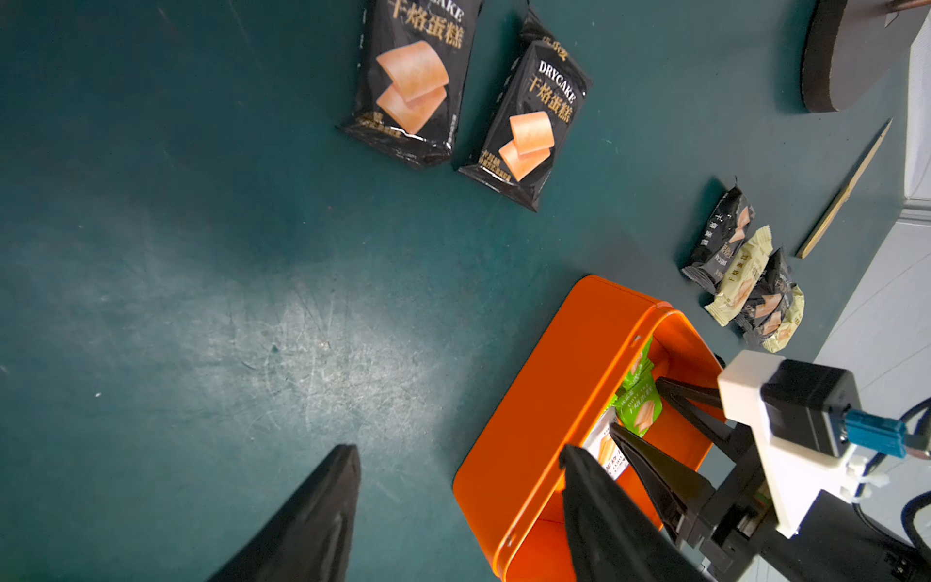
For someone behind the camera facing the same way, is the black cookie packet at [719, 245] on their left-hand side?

no

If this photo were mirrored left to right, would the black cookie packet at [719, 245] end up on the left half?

yes

